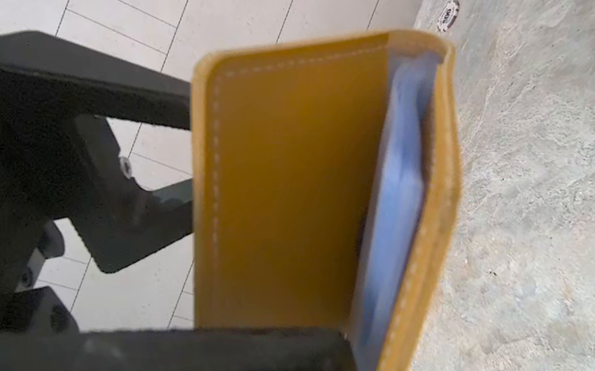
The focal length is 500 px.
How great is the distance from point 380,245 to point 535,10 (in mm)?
449

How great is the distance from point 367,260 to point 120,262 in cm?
9.7

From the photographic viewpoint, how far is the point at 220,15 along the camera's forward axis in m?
0.722

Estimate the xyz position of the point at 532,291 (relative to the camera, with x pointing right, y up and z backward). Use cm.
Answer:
(17.9, -7.6, -36.0)

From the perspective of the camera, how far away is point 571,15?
1.326 feet

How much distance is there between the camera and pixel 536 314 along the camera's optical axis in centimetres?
35.0

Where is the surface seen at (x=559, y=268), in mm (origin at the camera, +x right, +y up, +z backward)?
(191, -57, -341)

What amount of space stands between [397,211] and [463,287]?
14.73 inches

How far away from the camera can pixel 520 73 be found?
44.8cm

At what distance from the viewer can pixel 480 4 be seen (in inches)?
21.81

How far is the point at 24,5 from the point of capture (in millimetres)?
680

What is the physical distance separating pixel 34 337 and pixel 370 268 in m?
0.060

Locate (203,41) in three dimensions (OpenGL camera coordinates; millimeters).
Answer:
(-127, 190, -728)

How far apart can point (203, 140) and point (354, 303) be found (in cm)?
4.9

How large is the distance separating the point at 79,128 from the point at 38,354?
0.264ft

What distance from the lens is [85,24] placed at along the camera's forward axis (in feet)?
2.287

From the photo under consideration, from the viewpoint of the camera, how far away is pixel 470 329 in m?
0.411

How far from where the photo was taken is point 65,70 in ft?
0.427
